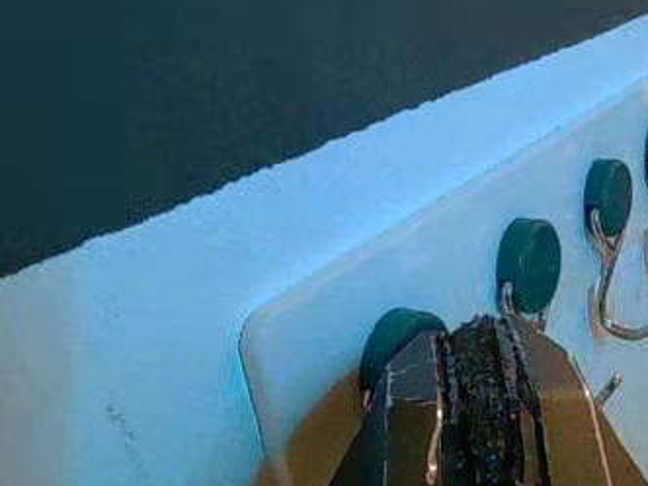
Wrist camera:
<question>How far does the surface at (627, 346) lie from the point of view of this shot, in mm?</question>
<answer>192mm.</answer>
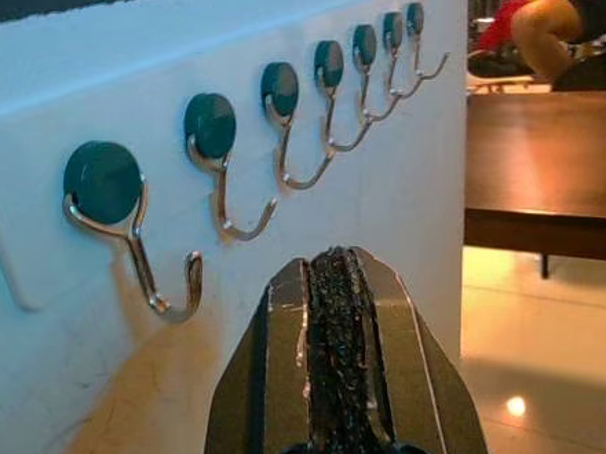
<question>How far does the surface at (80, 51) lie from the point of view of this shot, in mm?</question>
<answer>113mm.</answer>
